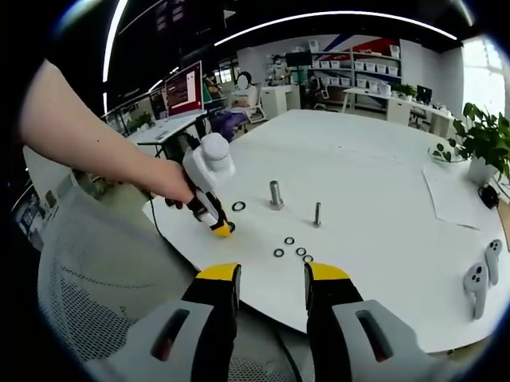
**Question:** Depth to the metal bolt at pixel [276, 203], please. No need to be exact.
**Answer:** 38 centimetres

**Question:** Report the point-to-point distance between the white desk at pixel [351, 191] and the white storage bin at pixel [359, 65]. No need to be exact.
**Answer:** 527 centimetres

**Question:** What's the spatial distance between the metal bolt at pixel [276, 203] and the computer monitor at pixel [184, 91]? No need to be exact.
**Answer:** 71 centimetres

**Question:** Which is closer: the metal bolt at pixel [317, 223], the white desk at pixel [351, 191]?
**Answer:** the metal bolt

